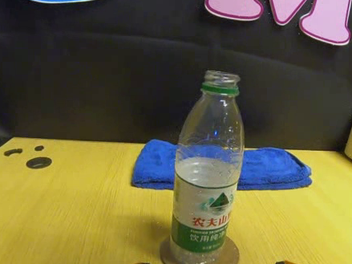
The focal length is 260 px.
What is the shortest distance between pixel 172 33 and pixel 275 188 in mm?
396

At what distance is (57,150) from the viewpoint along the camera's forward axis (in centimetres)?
53.9

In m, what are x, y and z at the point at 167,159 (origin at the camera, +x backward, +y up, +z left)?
(-0.489, -0.061, 0.018)

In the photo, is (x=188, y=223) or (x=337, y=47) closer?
(x=188, y=223)

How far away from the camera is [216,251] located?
25.7cm

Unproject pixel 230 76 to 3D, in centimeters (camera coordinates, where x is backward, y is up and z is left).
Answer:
(-20.3, 5.2, -4.4)

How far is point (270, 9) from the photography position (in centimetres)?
44.6

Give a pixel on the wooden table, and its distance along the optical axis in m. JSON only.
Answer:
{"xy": [15, 225], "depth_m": 0.300}

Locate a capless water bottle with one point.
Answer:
[207, 177]

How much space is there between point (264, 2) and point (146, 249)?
1.750ft

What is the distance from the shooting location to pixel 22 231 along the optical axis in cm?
29.2

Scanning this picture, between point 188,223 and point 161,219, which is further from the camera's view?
point 161,219

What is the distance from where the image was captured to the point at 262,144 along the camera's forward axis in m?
0.614

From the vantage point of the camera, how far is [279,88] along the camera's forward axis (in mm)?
541

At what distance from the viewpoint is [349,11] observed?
1.468 ft

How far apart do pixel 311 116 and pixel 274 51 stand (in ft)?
0.727

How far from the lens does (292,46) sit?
19.39 inches

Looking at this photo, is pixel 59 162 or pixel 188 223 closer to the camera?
pixel 188 223

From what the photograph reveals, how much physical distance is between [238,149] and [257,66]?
0.369m
